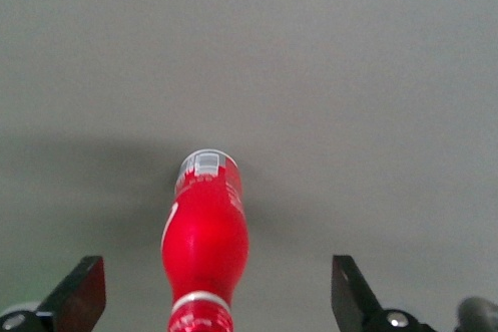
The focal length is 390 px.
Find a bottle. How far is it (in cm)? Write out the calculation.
Location: (205, 237)
Opposite edges: (162, 259), (245, 259)
Span in the image = 245 - 162 = 83 px
Physical span ≈ 4.3 cm
Depth = focal length · physical span / span in the image = 390 · 4.3 / 83 = 20.2 cm
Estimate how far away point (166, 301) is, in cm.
35.9
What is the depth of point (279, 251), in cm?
35.4
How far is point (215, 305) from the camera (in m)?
0.16
